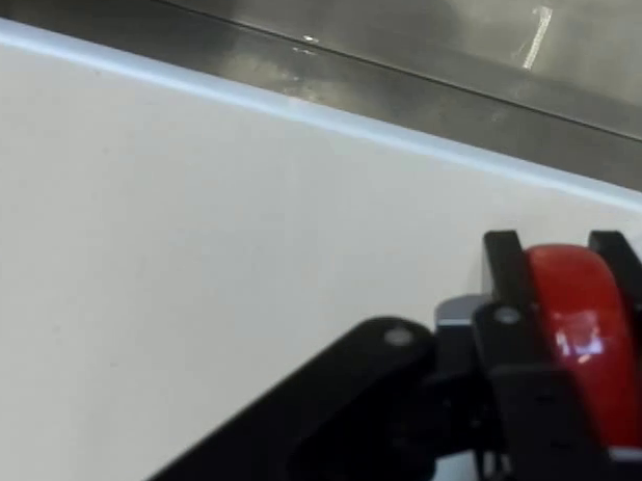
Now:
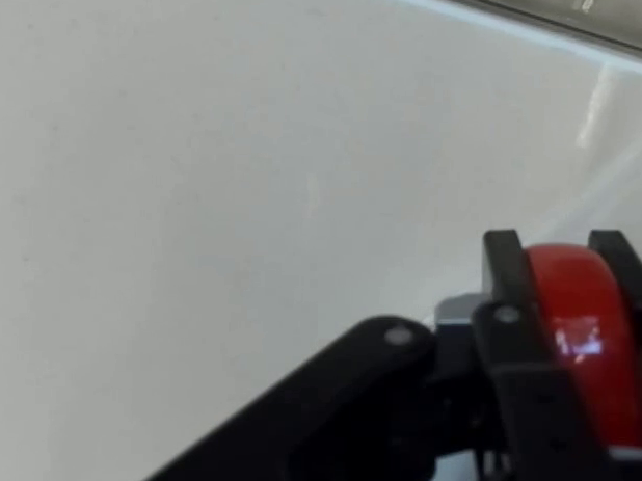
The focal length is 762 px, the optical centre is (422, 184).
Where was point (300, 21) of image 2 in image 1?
[342, 173]
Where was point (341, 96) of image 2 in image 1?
[373, 229]
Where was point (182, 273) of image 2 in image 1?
[237, 372]
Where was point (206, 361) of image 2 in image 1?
hidden
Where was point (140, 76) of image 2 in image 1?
[210, 218]
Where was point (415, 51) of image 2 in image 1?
[434, 194]
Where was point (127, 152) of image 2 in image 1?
[196, 278]
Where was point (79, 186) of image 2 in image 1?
[155, 306]
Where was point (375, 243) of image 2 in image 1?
hidden
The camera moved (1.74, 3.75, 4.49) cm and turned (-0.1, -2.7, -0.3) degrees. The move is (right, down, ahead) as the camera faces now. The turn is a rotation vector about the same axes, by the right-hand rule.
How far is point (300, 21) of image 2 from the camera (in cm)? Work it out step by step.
In image 1: (342, 173)
Lens distortion: small
Corrected for the turn = (342, 173) rotated by (0.1, 2.7, 0.3) degrees = (378, 171)
Shift in y = 171 - 21 = 150 px
Pixels from centre = 171 - 184 = -13 px
Depth = (focal length · move down - pixels from centre · move ahead) / shift = (762 · 3.75 - (-13) · 4.49) / 150 = (2857.5 - (-58.37)) / 150 = 2915.87 / 150 = 19.4 cm
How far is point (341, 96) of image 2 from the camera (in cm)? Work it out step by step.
In image 1: (373, 229)
Lens distortion: small
Corrected for the turn = (373, 229) rotated by (0.1, 2.7, 0.3) degrees = (409, 227)
Shift in y = 227 - 96 = 131 px
Pixels from centre = 227 - 184 = 43 px
Depth = (focal length · move down - pixels from centre · move ahead) / shift = (762 · 3.75 - 43 · 4.49) / 131 = (2857.5 - 193.07) / 131 = 2664.43 / 131 = 20.3 cm
